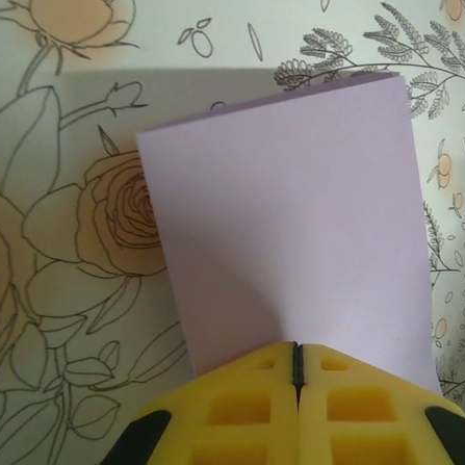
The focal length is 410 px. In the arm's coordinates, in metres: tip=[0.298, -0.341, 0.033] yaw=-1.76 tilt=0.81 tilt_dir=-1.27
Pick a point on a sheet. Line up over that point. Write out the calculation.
Sheet: pixel (286, 248)
Spot straight below the gripper: (254, 343)
Gap right in the image ≈ 0.001 m
Gap up in the image ≈ 0.026 m
Image right, in the arm's axes = (cos(yaw), sin(yaw)) = (cos(-1.76), sin(-1.76)) = (-0.188, -0.982)
Image up, in the arm's axes = (-sin(yaw), cos(yaw)) = (0.982, -0.188)
Move = gap right × image right + gap up × image up = 0.001 × (-0.188, -0.982) + 0.026 × (0.982, -0.188) = (0.025, -0.006) m
New position = tip + move = (0.298, -0.341) + (0.025, -0.006) = (0.323, -0.347) m
Distance to move = √(0.025² + (-0.006)²) = 0.026 m
Already lined up (within 0.02 m)? 0.026 ≥ 0.02, so no
